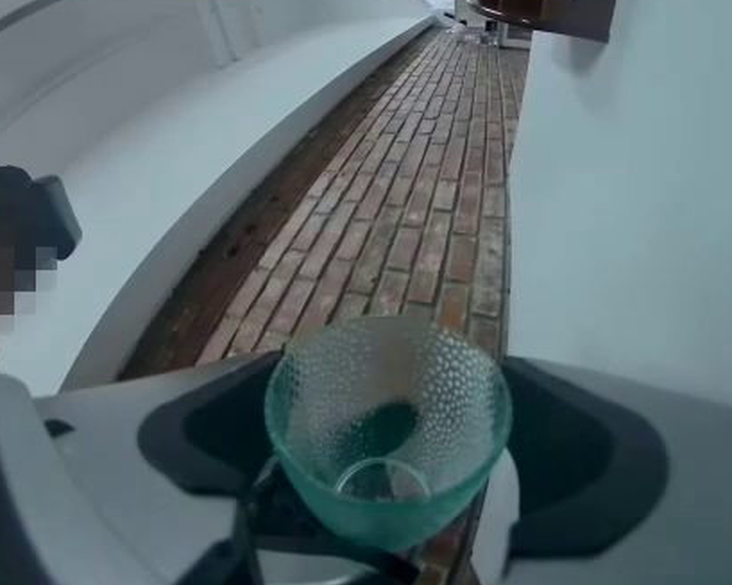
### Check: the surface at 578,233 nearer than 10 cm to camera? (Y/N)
N

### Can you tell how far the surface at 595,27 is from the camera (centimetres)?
about 9.1 cm

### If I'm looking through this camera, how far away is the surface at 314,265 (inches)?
about 22.9 in

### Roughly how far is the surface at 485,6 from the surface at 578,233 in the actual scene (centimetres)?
about 23.7 cm

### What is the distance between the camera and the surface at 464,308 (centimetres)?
about 47.3 cm

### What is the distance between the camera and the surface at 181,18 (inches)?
about 42.2 in

